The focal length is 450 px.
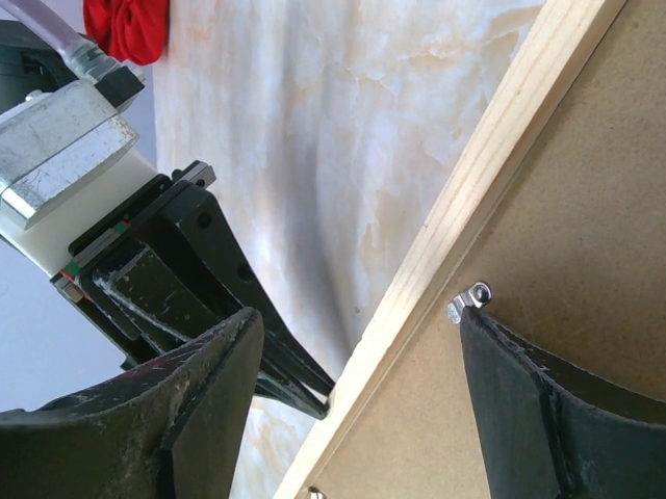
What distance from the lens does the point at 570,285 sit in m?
0.122

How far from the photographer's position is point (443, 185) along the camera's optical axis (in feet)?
0.539

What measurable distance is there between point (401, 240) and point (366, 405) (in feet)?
0.271

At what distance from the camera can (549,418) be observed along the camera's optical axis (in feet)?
0.245

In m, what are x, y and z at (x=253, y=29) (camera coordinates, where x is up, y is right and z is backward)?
(0.141, -0.051, -0.294)

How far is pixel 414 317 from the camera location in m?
0.168

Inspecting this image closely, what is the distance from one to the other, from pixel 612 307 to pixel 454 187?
2.35 inches

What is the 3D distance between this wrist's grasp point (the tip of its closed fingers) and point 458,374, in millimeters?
44

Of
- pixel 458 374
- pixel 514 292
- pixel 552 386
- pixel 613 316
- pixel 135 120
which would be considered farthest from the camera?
pixel 135 120

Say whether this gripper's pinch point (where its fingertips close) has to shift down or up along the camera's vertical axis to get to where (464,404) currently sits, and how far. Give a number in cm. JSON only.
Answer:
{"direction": "down", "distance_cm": 3.5}

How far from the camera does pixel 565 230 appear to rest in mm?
121

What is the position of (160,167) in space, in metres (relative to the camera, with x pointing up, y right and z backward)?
(0.102, -0.213, -0.580)

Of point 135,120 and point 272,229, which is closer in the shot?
point 272,229

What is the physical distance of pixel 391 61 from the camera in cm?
18.2

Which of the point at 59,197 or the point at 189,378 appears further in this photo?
the point at 59,197

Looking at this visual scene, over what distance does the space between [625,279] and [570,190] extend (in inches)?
1.09

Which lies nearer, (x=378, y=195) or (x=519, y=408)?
(x=519, y=408)

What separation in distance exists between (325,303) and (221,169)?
18.3cm

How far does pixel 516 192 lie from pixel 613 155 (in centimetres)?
3.0

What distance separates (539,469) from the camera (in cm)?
7.9

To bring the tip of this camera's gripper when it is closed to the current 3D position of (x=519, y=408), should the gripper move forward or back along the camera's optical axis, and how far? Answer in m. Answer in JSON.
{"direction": "back", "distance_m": 0.058}

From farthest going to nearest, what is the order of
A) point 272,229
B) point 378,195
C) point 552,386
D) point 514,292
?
point 272,229
point 378,195
point 514,292
point 552,386

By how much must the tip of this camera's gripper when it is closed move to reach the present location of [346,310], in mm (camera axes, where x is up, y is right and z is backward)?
(-10, -3, -87)

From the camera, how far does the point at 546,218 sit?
0.126 metres

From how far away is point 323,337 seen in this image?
26.1 cm

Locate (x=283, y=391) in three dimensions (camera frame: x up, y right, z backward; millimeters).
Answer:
(-68, -23, -218)

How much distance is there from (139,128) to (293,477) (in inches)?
19.33
